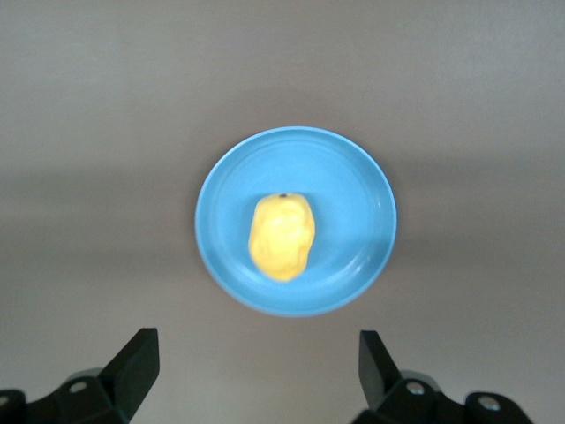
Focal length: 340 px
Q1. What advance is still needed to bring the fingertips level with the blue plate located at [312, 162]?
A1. The blue plate located at [312, 162] is 183 millimeters ahead.

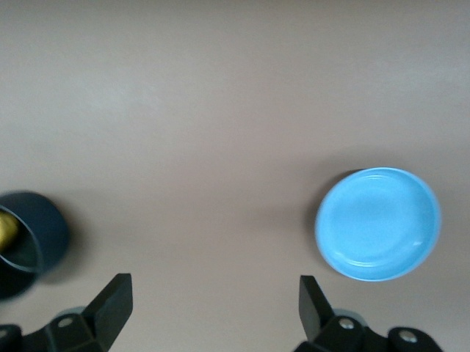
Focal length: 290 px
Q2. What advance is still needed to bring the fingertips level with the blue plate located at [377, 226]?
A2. The blue plate located at [377, 226] is 316 millimeters ahead.

